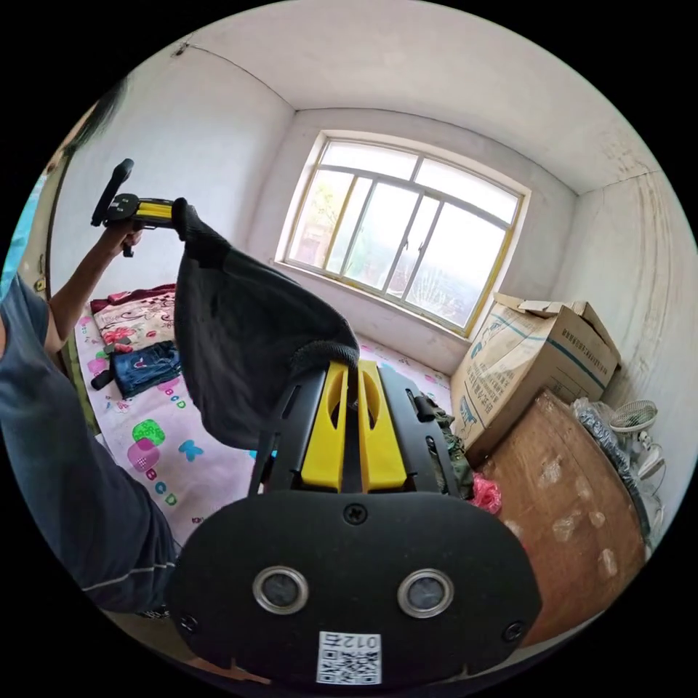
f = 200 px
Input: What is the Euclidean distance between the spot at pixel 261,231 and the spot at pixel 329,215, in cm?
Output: They're about 103 cm apart.
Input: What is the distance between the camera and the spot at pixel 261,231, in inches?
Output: The spot at pixel 261,231 sits about 99 in away.
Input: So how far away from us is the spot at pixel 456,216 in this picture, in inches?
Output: Depth: 74 in.
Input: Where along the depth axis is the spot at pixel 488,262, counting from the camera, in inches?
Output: About 76 in from the camera.
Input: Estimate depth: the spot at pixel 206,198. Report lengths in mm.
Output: Roughly 1584 mm from the viewpoint.
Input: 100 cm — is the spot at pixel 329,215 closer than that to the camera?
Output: nope
